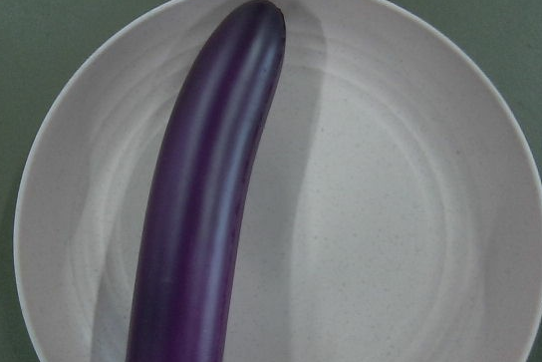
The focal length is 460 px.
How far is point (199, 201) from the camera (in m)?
0.187
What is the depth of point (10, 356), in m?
0.228
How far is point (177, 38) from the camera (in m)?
0.220
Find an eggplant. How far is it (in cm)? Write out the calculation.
Pixel: (208, 225)
Endpoints: (150, 194), (242, 211)
Apparent size = sqrt((242 - 150)**2 + (211 - 194)**2) = 94 px
Physical size ~ 3.9 cm
Depth = focal length * physical size / apparent size = 460 * 3.9 / 94 = 19.1 cm
